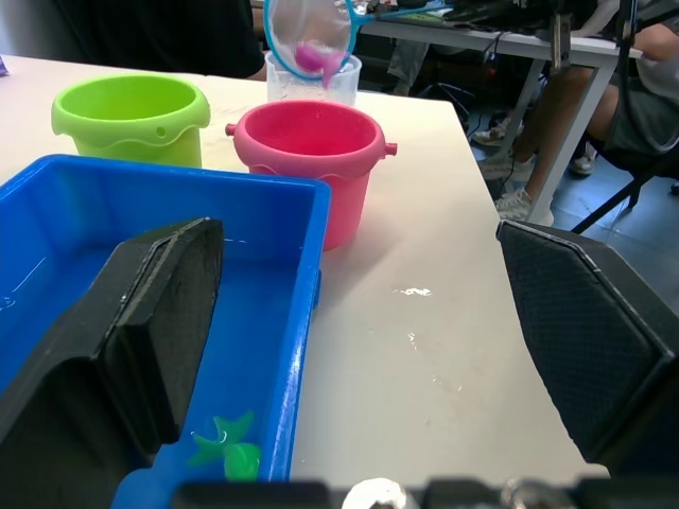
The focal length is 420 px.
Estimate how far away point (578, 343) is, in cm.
6.8
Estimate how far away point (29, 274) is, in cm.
25.1
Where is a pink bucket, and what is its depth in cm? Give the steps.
Location: (326, 142)
Edge pixels: (271, 103), (364, 200)
Apparent span = sqrt((364 - 271)^2 + (200 - 103)^2) = 134 px
Real span: about 10.9 cm
Distance = focal length * real span / apparent span = 420 * 10.9 / 134 = 34.2 cm
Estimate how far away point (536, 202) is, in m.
1.34
